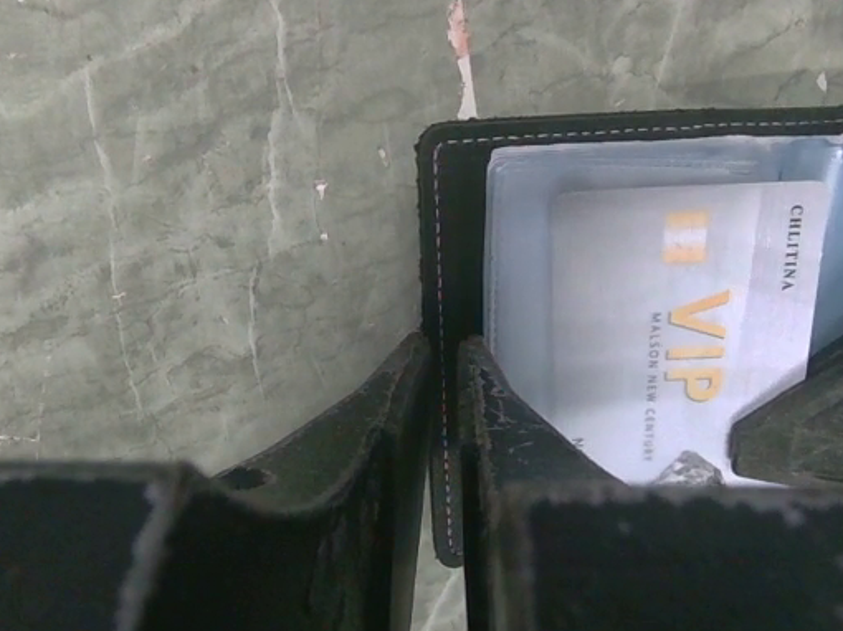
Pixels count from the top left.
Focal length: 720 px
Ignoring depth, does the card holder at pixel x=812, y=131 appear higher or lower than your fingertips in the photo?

higher

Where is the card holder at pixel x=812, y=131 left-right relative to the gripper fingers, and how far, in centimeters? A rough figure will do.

8 right

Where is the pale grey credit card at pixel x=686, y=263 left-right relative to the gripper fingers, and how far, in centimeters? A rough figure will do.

5 right

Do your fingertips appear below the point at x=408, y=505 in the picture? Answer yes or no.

no

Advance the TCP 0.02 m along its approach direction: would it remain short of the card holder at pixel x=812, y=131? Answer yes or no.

yes

